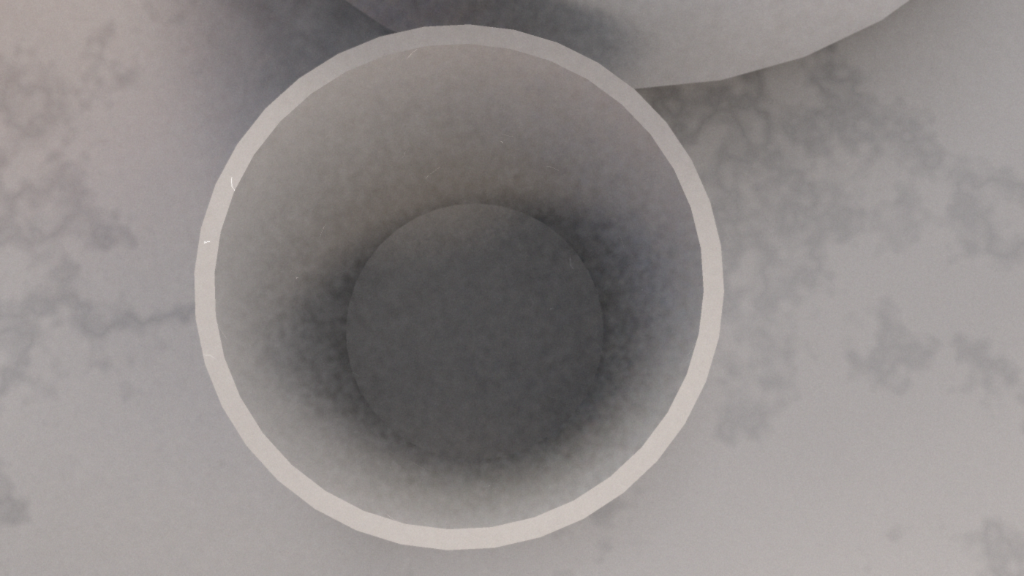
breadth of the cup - 78 mm.
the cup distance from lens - 328 mm.
